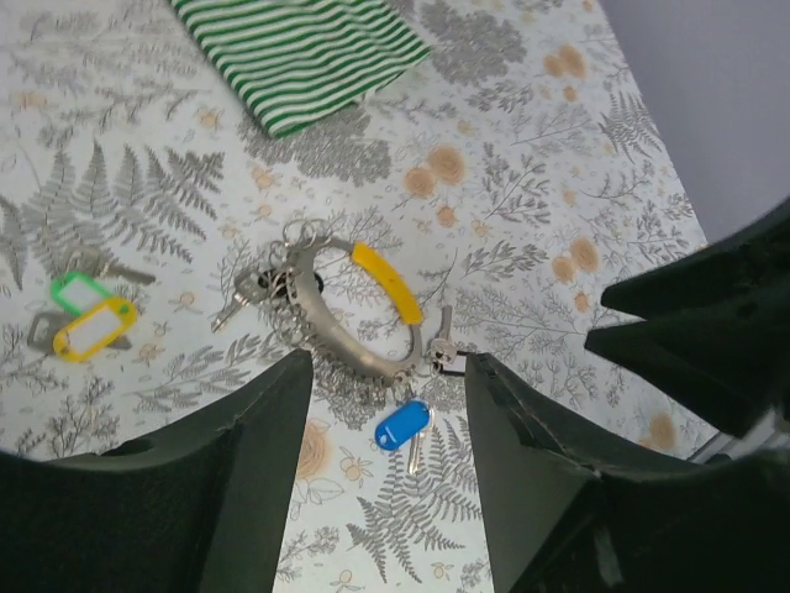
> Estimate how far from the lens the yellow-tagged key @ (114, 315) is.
I'd say 0.293 metres.
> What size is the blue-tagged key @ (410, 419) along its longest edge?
Looks like 0.048 metres.
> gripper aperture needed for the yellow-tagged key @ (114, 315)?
I'd put it at 0.022 metres.
